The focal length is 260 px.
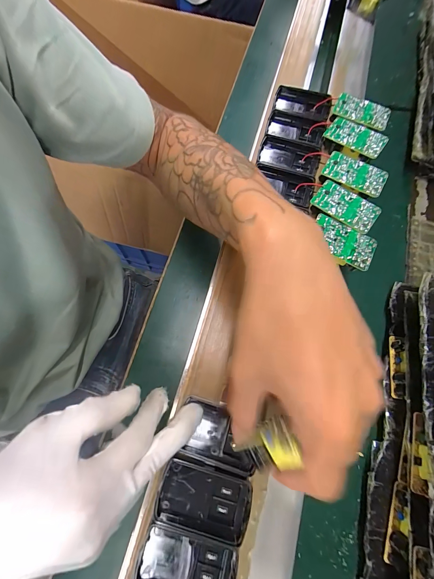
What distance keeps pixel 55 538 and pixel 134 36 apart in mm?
918

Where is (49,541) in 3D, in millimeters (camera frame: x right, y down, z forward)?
(-90, 135, 140)

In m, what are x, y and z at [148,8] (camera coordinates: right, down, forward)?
(-0.143, -0.582, 0.538)

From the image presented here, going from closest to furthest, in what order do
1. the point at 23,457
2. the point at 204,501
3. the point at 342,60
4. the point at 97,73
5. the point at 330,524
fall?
the point at 23,457, the point at 97,73, the point at 204,501, the point at 330,524, the point at 342,60

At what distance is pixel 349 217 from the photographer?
26.1cm

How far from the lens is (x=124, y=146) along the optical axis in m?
0.213

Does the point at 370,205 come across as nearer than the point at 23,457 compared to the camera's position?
No

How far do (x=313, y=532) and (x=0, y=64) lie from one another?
42.5 centimetres

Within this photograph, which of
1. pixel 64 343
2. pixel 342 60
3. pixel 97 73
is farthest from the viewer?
pixel 342 60

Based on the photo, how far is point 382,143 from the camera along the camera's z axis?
11.36 inches

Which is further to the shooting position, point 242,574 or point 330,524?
point 330,524

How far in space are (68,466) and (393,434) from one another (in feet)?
0.926

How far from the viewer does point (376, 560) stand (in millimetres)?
226

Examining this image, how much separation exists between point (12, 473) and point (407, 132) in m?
0.594

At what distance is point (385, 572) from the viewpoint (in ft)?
0.730

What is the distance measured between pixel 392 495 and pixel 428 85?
1.740 feet

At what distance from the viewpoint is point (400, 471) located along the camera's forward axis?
242mm

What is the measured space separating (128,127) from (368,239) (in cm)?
23.9

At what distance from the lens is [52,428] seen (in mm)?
163

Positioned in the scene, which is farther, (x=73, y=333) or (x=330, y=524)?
(x=73, y=333)

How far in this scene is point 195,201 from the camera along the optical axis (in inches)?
8.45

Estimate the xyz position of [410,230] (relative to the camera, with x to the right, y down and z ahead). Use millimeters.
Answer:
(250, -76, 336)

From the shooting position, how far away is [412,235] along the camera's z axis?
13.12 inches
